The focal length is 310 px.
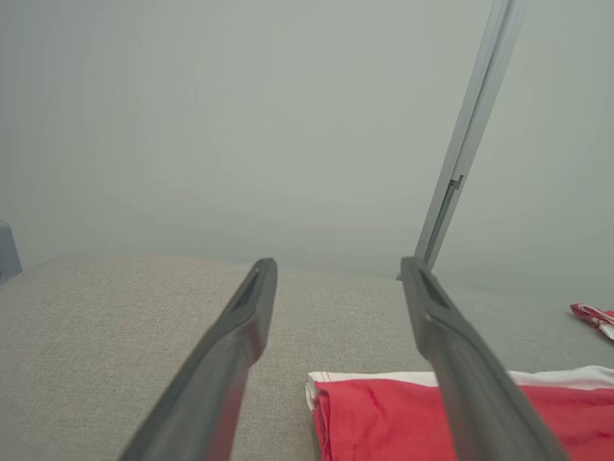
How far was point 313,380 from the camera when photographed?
0.25 metres

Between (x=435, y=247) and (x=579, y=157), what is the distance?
0.39 meters

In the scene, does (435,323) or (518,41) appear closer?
(435,323)

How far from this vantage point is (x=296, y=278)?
1.469ft

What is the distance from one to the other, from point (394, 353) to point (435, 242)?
504 mm

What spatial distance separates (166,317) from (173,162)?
429 mm

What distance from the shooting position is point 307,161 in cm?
67.5

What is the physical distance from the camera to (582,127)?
624mm

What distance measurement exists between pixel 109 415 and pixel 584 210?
97.3cm

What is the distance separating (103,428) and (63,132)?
637mm

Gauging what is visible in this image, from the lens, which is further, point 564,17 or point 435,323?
point 564,17

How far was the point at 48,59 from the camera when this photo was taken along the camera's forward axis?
60.9 cm

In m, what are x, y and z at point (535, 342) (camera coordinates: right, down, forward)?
(0.290, 0.142, 0.354)

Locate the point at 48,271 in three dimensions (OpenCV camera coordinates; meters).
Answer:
(-0.316, 0.051, 0.410)

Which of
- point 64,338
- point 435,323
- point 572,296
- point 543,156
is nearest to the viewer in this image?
point 435,323

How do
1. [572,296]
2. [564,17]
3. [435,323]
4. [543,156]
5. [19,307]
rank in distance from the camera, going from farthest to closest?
[572,296] → [543,156] → [564,17] → [19,307] → [435,323]

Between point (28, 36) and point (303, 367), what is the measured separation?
2.437ft

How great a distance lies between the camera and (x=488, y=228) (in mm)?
729

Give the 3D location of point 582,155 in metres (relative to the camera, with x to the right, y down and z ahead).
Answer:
(0.638, -0.177, 0.646)

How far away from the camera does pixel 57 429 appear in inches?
8.75

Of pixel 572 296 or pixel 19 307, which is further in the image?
pixel 572 296

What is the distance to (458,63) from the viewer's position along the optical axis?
596 millimetres

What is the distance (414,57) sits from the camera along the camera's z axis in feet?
1.95
